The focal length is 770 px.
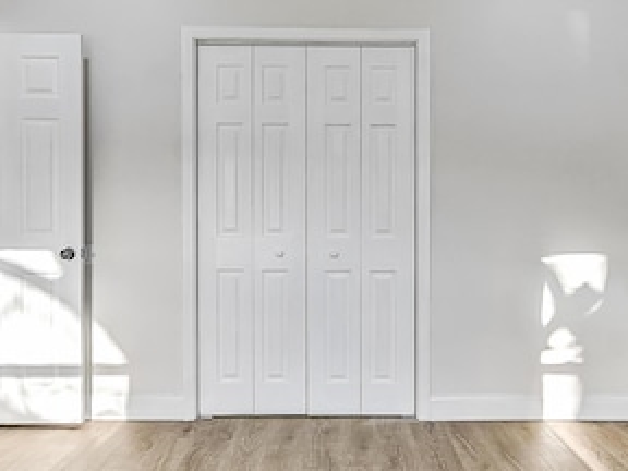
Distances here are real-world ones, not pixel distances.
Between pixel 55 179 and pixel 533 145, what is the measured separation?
8.29 ft

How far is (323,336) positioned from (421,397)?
627mm

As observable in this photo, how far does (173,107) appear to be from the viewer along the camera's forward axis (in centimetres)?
417

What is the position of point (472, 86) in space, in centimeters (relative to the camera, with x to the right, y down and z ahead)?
(86, -81, 408)

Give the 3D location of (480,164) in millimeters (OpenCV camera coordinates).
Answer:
(908, -385, 4088)

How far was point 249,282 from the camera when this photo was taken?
4.24 meters

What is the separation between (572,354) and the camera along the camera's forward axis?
4097mm

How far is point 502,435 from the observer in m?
3.87

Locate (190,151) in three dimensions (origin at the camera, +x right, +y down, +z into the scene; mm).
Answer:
(-655, -454, 4165)

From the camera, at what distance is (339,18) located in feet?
13.5

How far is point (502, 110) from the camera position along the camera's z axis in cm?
407

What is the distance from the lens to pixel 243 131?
420cm

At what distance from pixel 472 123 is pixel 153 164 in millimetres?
1732

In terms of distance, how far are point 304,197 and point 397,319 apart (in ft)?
2.78

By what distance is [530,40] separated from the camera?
13.3ft

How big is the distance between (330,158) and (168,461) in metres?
1.74

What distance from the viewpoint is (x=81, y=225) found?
407 centimetres

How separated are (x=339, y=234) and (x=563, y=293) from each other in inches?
49.8
